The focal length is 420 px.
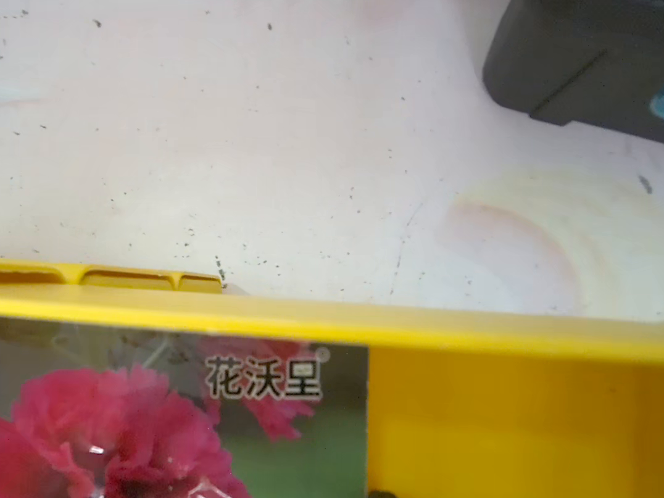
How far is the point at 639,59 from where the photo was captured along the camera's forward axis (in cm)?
16.7

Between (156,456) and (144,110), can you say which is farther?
(144,110)

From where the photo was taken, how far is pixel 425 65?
258mm

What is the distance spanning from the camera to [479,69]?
0.258m

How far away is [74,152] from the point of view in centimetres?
26.0

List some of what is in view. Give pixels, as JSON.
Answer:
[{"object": "seed bag", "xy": [157, 432]}]

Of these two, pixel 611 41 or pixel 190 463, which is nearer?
pixel 190 463

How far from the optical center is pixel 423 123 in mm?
256

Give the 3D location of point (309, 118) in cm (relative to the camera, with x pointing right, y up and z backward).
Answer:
(-1.6, 7.2, -25.8)

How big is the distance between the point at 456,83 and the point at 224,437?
0.744 ft

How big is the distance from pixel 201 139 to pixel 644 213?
0.780 ft

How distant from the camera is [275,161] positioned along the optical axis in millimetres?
256

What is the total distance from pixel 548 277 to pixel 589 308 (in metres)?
0.023

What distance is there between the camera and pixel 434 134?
255mm

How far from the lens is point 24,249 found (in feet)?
0.838

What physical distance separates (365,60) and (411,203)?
8.2 cm

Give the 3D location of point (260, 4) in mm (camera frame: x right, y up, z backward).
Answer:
(-46, 141, -265)

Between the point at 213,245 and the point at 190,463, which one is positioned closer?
the point at 190,463
